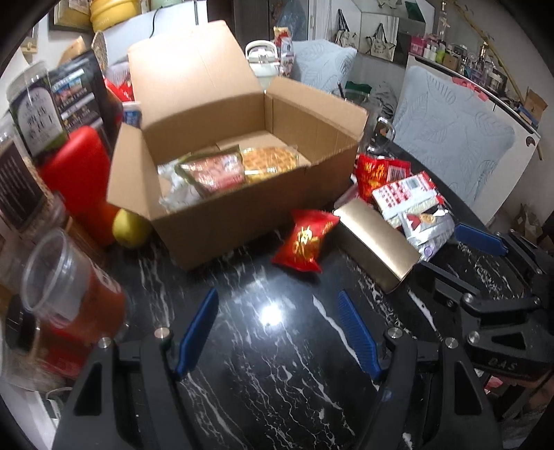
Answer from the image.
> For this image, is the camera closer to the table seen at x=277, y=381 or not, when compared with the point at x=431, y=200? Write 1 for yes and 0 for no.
1
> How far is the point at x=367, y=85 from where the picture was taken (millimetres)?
Its depth is about 1642 mm.
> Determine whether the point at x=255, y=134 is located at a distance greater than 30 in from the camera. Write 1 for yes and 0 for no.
0
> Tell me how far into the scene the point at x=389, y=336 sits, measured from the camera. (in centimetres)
Depth: 6.9 cm.
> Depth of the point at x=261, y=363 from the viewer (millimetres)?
Estimated at 161 mm.
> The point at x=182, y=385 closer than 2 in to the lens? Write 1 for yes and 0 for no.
0
